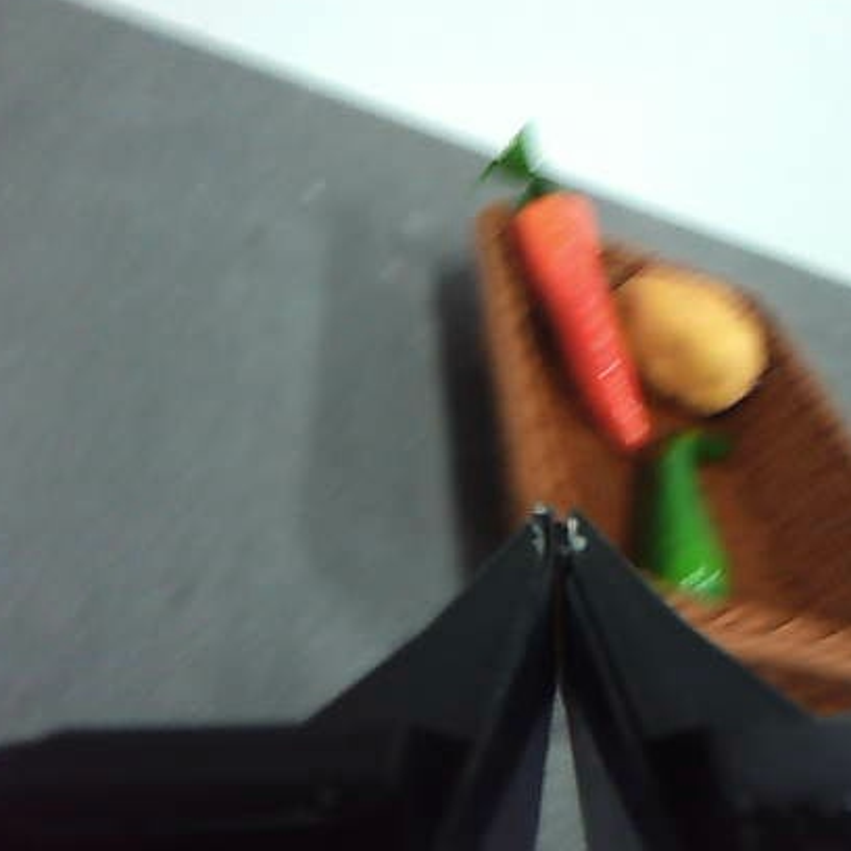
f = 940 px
In which direction and by how much should the end effector translate sideways to align with the green pepper? (in mm) No need to be exact. right by 46
In which direction and by how much should the end effector translate sideways to align with the brown wicker basket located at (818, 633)? (in mm) No need to be exact. right by 88
how far ahead of the gripper tips is the brown wicker basket along its axis
(in mm) No need to be exact. Leave out the unit. 151
